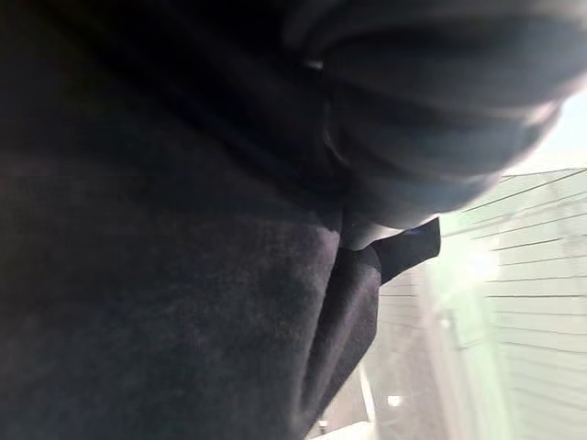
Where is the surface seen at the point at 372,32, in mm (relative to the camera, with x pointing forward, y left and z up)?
(55, -14, 39)

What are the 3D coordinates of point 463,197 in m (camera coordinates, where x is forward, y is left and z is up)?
(0.084, -0.048, 0.011)

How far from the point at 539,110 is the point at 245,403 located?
9.0cm

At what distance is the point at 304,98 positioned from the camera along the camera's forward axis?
0.074m

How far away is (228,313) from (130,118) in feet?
0.164

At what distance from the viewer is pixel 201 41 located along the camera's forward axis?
6.6cm

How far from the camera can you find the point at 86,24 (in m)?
0.062

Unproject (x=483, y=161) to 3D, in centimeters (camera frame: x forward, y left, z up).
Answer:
(7.2, -4.6, 1.9)

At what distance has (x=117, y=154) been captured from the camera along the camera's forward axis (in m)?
0.062

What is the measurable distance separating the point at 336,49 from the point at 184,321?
0.066 meters

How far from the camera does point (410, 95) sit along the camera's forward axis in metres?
0.062

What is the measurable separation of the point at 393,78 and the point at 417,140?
1.7 cm

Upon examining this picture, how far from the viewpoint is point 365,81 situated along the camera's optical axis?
6.3cm

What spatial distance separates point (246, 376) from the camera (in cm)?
6.7

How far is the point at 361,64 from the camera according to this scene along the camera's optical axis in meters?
0.060

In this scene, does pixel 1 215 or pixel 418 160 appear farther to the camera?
pixel 418 160

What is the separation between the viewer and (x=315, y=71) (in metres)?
0.072

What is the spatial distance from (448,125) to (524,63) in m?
0.016

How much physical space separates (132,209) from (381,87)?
2.34 inches

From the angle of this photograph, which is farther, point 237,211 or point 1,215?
point 237,211
